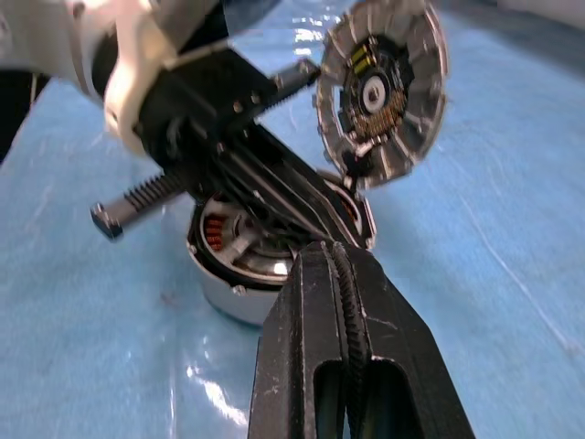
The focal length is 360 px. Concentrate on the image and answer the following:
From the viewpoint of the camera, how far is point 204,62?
5.35 inches

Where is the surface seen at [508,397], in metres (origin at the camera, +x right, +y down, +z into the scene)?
(0.090, 0.071, 0.146)

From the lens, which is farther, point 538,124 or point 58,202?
point 538,124

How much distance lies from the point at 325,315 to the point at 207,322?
4.77 inches

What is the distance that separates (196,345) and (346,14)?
16.8 centimetres

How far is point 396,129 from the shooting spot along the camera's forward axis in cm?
15.4

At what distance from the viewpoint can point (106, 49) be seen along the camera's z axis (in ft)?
0.46

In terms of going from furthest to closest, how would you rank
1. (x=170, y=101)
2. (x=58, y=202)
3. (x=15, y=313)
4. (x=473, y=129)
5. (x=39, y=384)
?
(x=473, y=129) > (x=58, y=202) > (x=15, y=313) > (x=39, y=384) > (x=170, y=101)

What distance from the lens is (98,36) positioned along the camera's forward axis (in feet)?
0.46

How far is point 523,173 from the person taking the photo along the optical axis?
0.26 meters

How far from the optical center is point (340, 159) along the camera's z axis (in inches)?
7.57

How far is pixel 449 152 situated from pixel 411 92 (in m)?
0.15

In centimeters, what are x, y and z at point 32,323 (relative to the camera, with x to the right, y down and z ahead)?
(-12.6, 4.9, 17.4)

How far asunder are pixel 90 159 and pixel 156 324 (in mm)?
172

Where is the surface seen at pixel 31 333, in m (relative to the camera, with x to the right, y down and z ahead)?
(-0.124, 0.053, 0.170)

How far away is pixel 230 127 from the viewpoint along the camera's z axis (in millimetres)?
135

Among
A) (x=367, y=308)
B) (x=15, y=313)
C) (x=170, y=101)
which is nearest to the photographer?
(x=367, y=308)

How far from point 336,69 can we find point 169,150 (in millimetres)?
94

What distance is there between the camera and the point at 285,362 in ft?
0.20

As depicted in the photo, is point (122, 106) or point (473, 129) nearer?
point (122, 106)

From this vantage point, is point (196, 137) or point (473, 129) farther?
point (473, 129)

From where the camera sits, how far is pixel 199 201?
0.17m

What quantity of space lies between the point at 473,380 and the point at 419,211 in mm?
107
